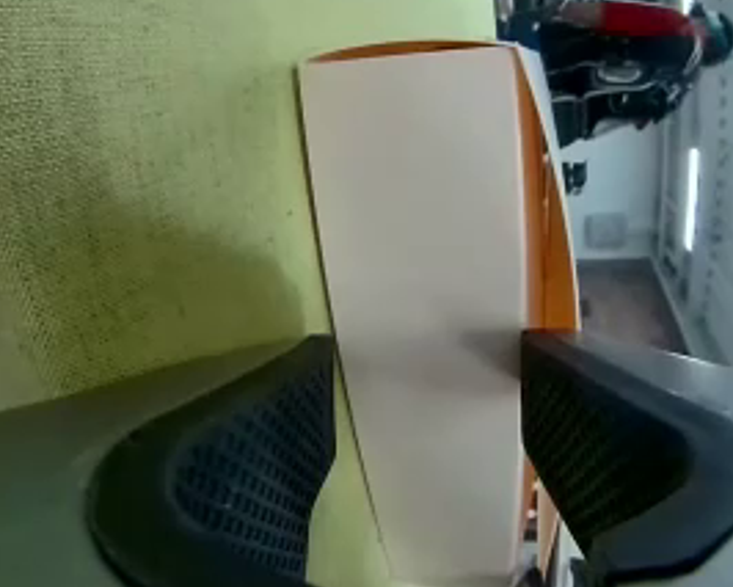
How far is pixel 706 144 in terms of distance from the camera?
3701 mm

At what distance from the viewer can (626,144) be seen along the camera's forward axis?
461.9cm

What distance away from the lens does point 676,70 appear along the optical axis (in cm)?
100.4

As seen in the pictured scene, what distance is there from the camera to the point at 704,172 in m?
3.821

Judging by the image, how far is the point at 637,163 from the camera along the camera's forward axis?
471.1cm

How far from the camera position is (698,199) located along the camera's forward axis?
395.9cm

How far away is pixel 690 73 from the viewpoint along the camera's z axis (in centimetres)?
100.9
